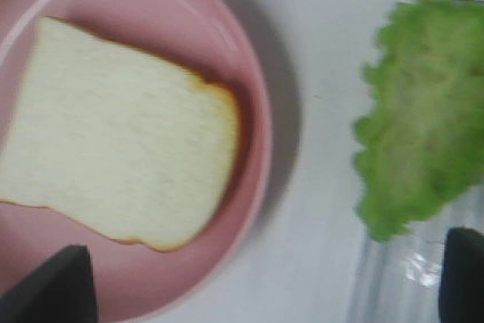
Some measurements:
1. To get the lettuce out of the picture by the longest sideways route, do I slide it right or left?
left
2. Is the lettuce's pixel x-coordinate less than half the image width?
no
